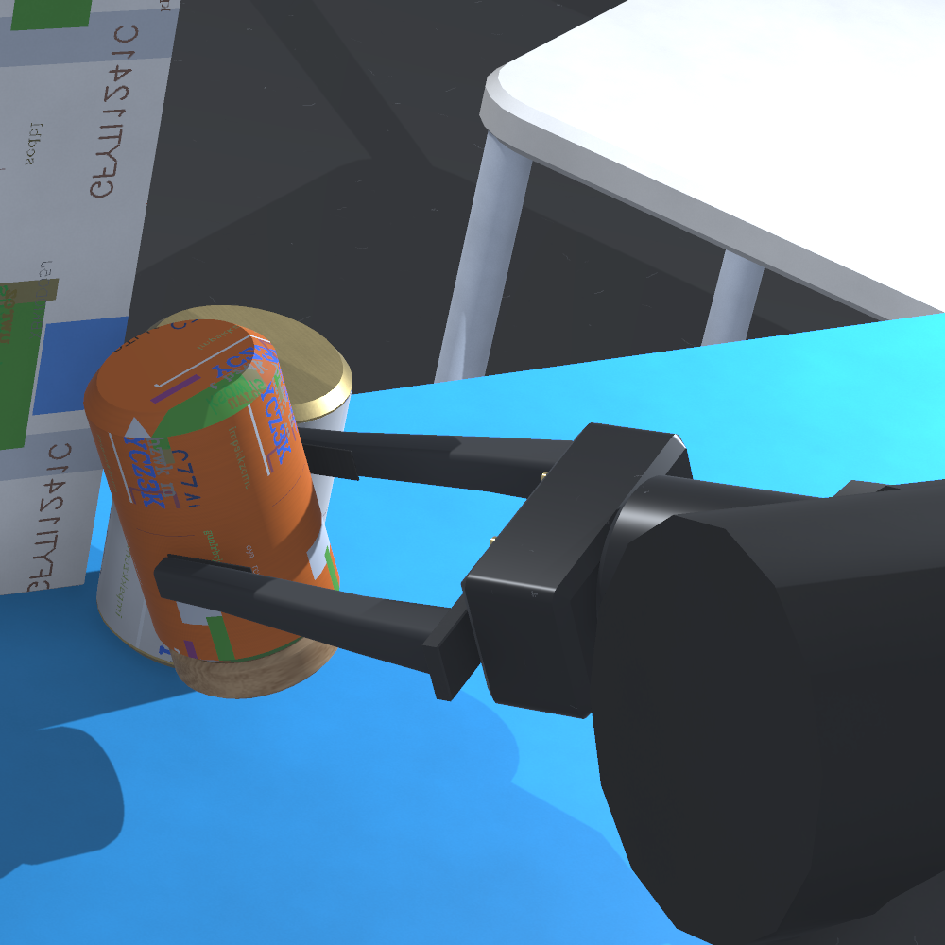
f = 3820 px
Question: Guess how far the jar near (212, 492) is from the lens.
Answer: 1.20m

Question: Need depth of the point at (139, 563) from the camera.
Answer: 1.24m

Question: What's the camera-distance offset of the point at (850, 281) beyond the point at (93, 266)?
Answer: 0.75m

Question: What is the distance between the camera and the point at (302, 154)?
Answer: 3.03m

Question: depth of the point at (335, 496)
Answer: 1.44m

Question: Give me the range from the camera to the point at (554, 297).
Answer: 2.91m

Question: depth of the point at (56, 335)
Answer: 1.29m

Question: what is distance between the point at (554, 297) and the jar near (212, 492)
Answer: 1.72m

